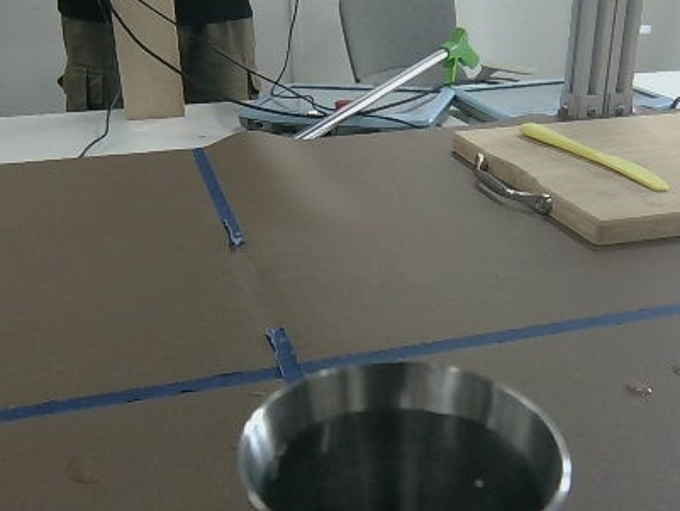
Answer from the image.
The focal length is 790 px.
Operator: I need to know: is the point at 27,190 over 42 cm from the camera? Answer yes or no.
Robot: Yes.
